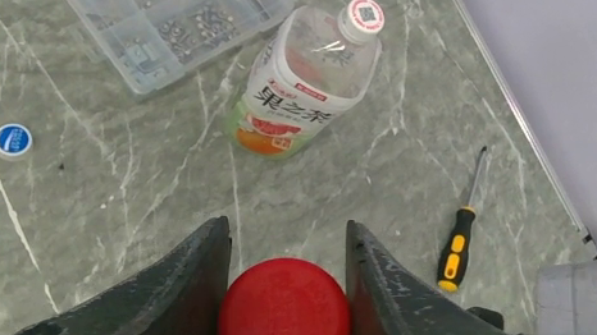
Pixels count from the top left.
Q1. In the image, going from the white cap seen at (361, 15) to the red cap seen at (282, 326), is the direction up or down?
A1. down

Q2. To end up at the white cap seen at (361, 15), does the red cap seen at (282, 326) have to move farther from the camera or closer to it?
A2. farther

Q3. Along the horizontal axis, is the white cap seen at (361, 15) to the left of the gripper? Answer yes or no.
A3. No.

